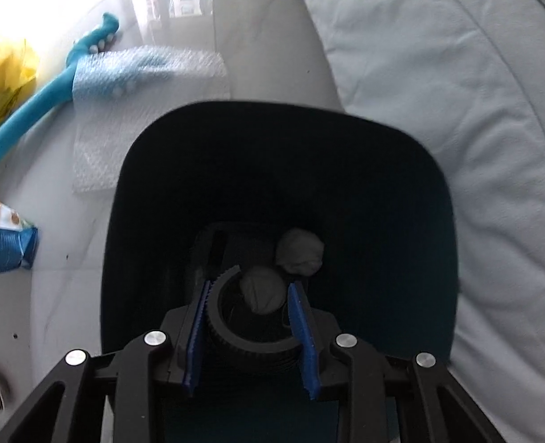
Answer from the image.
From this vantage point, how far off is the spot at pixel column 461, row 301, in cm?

15.3 cm

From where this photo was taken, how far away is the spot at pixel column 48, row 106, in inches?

13.9 in

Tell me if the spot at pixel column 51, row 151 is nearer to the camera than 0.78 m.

yes

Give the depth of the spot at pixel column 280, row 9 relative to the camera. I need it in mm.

536 mm

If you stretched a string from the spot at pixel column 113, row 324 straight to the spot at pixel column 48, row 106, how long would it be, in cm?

49.3 cm

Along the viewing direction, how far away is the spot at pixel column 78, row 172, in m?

0.377 m

